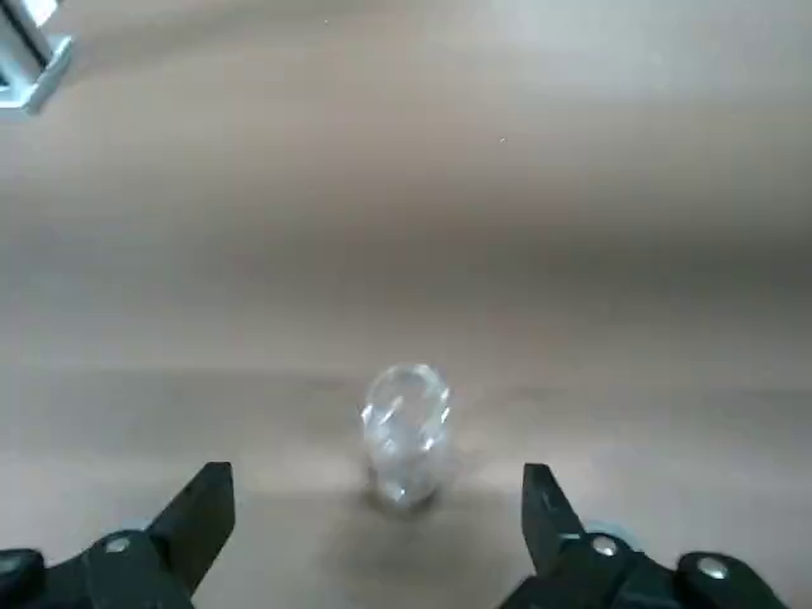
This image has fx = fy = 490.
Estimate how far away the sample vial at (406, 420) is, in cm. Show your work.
Physical size ≈ 6.0 cm
Edge pixels: (405, 364), (408, 508)
Size in pixels = √((408 − 405)² + (508 − 364)²) = 144 px
Distance from the camera = focal length × physical size / size in pixels = 490 × 6.0 / 144 = 20.4 cm
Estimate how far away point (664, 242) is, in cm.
25.7
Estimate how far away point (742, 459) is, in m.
0.196
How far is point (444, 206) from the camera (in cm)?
27.2
